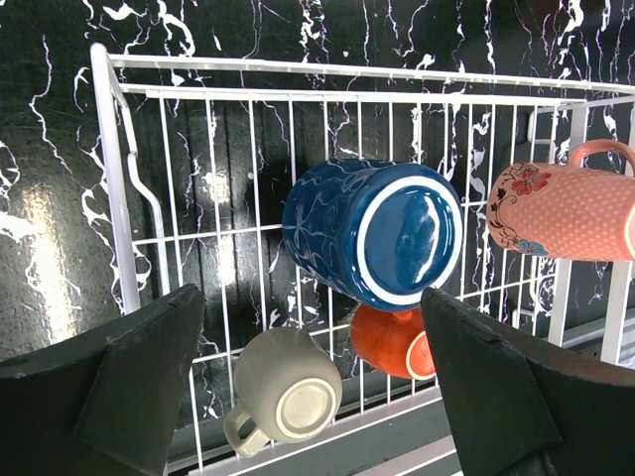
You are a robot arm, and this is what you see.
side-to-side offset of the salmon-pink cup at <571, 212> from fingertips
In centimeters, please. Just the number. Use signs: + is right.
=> 18.6
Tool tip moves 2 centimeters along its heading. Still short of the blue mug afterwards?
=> yes
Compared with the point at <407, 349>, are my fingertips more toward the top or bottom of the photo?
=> top
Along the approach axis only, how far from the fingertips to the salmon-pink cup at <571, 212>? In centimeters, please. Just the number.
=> 11.7
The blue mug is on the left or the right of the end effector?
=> right
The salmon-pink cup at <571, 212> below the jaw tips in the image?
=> no
